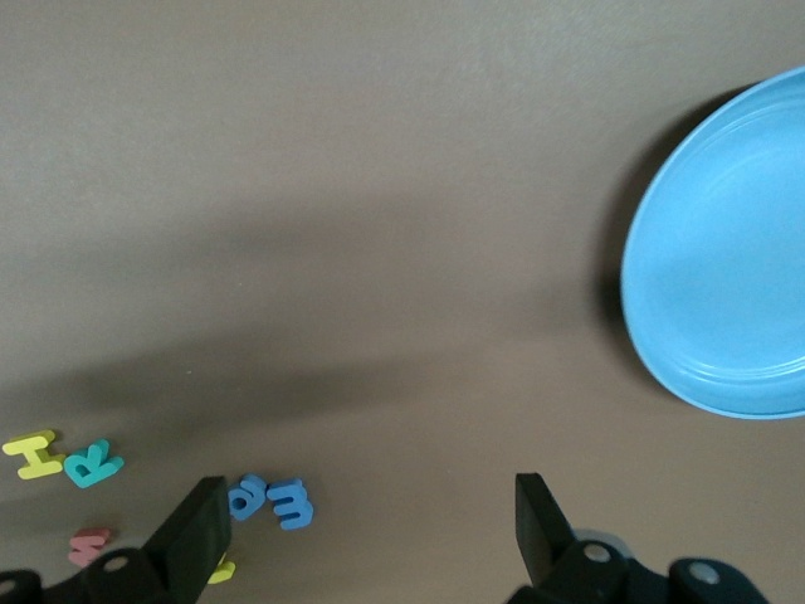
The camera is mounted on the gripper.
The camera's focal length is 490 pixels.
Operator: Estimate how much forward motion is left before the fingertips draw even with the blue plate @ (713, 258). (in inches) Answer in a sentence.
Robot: The along-axis distance from the fingertips to the blue plate @ (713, 258) works out to 4.9 in.
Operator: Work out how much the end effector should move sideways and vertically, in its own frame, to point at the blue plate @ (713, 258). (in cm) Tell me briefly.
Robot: Move 19.2 cm to the right and 7.2 cm up.
